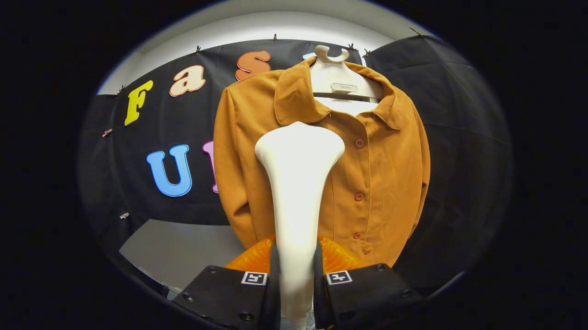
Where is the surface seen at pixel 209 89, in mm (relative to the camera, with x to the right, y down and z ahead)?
(-460, -491, 570)

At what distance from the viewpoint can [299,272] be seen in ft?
0.303

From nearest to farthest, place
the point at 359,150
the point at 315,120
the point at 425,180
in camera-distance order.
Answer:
1. the point at 315,120
2. the point at 359,150
3. the point at 425,180

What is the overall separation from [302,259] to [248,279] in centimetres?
5.1

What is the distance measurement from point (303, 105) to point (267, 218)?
0.196m

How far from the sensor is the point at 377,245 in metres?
0.266

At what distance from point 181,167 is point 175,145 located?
0.141m

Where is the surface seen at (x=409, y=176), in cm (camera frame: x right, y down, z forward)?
(22.2, 1.2, 24.1)

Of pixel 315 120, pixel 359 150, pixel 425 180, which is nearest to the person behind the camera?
pixel 315 120

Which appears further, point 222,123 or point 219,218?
point 219,218

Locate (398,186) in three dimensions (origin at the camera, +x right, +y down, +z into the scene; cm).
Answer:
(19.3, 3.4, 24.2)

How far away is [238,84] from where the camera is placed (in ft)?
0.646

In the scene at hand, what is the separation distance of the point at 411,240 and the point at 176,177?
53.84 inches

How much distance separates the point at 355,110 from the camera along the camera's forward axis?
21.1 centimetres

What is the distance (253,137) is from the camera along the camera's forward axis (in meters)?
0.200

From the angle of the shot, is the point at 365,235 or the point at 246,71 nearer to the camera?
the point at 365,235

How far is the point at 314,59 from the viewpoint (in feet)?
0.664

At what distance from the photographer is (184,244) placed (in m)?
0.289

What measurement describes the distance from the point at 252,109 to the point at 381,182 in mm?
249

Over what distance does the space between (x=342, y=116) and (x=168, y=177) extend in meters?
0.896

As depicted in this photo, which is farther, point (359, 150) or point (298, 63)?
point (298, 63)

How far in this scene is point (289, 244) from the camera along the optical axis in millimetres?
101

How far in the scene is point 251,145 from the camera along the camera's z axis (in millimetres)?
202
